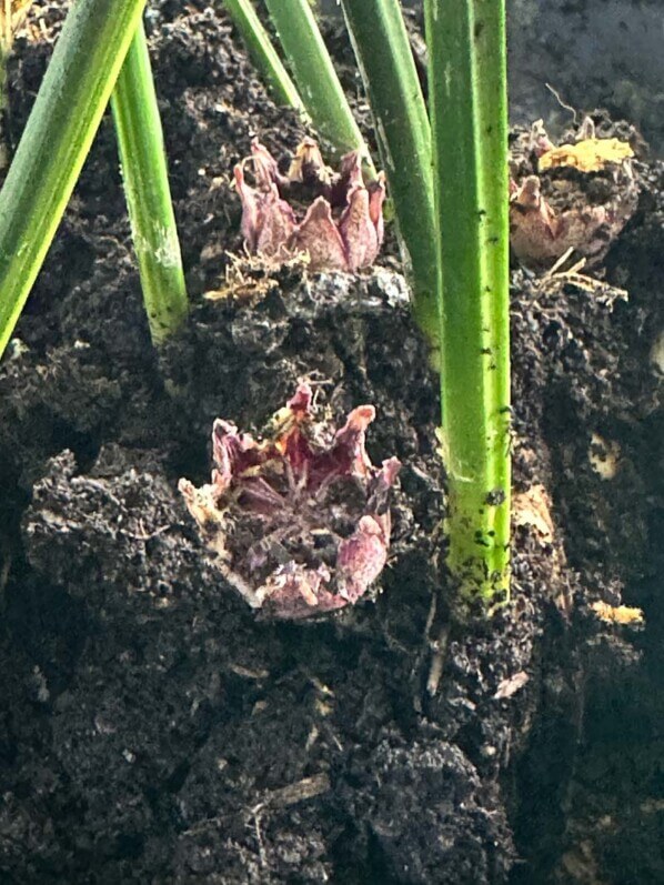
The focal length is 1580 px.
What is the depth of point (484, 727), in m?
0.191
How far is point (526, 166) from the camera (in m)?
0.217
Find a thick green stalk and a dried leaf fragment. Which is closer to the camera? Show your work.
Thick green stalk: at (149, 190), depth ≈ 18.8 cm
Dried leaf fragment: at (586, 154), depth ≈ 21.8 cm
Depths: 18.8 < 21.8
Answer: thick green stalk
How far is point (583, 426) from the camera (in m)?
0.214
